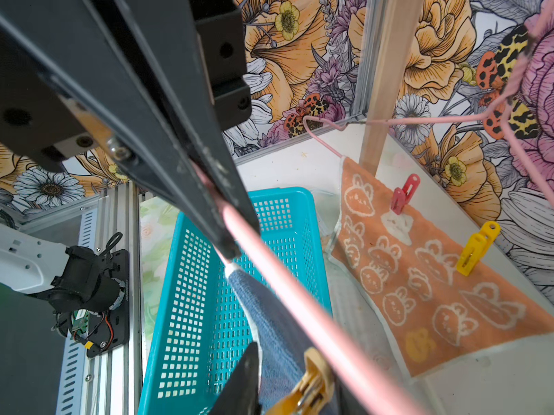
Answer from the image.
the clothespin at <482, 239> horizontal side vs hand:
right
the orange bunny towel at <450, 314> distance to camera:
29.3 cm
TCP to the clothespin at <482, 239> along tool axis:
10.7 cm
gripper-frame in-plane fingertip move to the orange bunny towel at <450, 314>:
19.1 cm right; 14.6 cm down
